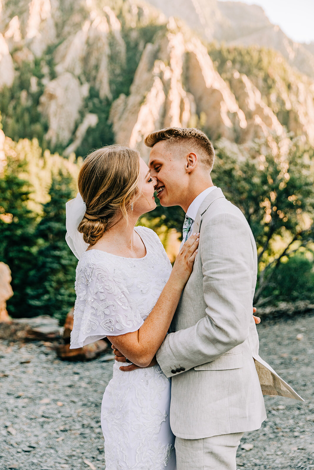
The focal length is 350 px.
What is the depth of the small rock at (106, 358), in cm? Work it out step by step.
Endpoints: (99, 358), (114, 357)
Physical size ≈ 34.3 cm
Apparent size = √((114 - 99)² + (358 - 357)²) = 15 px
Depth = focal length × physical size / apparent size = 350 × 34.3 / 15 = 800.3 cm
